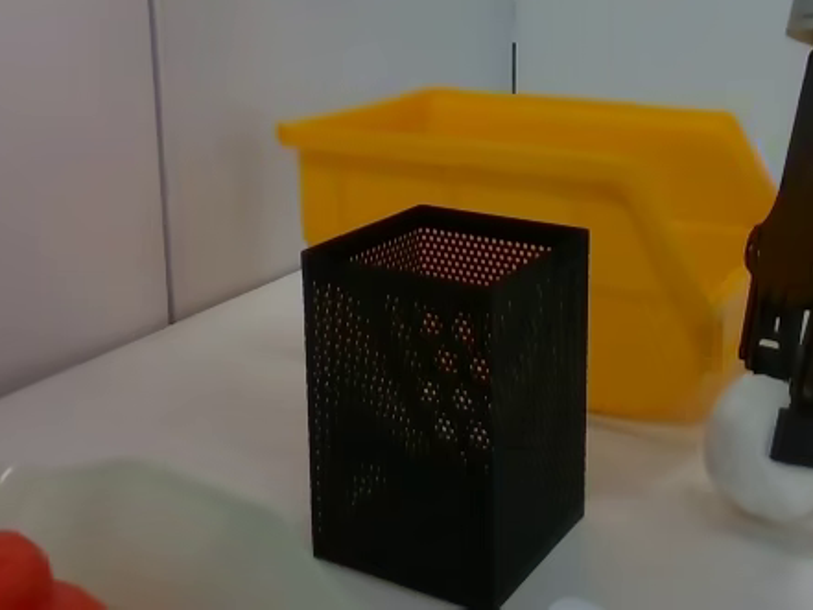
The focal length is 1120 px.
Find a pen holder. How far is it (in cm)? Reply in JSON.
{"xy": [447, 316], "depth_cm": 34.1}
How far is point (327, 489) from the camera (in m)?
0.375
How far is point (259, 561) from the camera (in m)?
0.307
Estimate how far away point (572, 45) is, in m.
0.930
